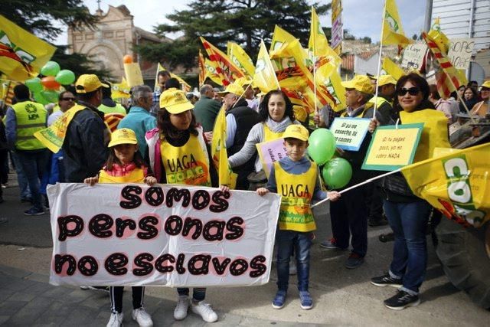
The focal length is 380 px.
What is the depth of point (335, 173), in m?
3.52
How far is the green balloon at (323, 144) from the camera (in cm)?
353.9
